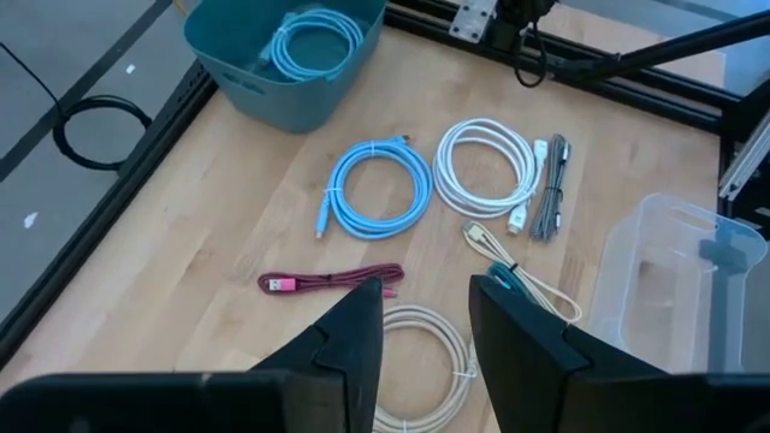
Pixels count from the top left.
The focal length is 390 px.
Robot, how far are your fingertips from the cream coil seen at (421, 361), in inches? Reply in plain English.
Roughly 13.8 in.
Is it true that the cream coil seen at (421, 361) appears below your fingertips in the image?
Yes.
